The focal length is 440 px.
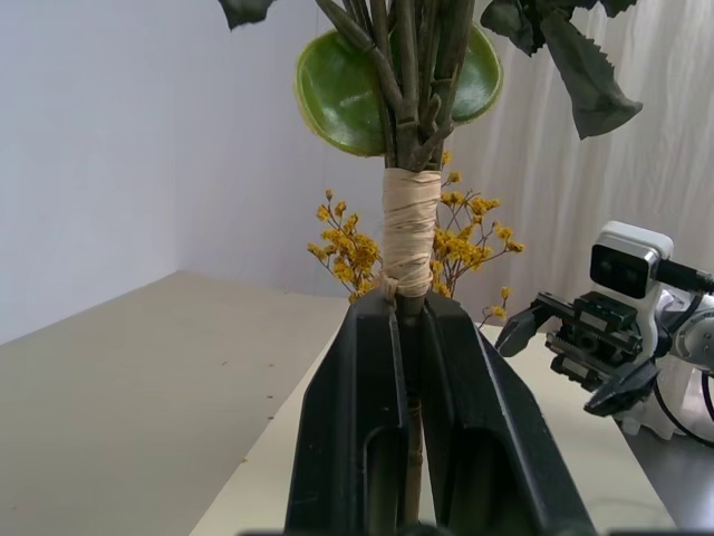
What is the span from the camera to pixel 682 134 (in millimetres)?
1335

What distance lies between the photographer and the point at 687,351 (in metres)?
0.34

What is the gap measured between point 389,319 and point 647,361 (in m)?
0.28

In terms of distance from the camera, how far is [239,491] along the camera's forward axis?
15.00 inches

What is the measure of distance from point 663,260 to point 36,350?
2.296 feet

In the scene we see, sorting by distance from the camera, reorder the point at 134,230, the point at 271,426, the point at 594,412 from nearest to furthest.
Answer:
the point at 594,412, the point at 271,426, the point at 134,230

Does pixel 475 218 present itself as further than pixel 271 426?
No

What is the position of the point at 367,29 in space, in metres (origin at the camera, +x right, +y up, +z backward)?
(0.002, 0.047, -0.085)

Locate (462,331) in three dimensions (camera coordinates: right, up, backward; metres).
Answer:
(0.018, -0.011, -0.076)

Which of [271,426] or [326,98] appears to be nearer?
[326,98]

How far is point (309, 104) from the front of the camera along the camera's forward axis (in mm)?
88

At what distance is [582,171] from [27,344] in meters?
1.45

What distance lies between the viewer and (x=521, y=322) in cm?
31.9

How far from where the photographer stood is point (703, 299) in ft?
1.13

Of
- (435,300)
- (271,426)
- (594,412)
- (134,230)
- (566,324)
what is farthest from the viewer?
(134,230)

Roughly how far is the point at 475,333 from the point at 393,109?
46 mm

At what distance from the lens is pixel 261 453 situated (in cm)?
42.8

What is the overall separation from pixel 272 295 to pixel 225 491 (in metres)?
0.50

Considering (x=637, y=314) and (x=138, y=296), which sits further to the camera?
(x=138, y=296)

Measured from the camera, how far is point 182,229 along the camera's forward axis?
2.982 feet

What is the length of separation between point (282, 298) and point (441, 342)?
0.79m

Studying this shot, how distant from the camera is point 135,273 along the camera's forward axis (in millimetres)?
796

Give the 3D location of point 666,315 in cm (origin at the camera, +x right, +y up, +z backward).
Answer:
(22.7, -3.3, -31.6)
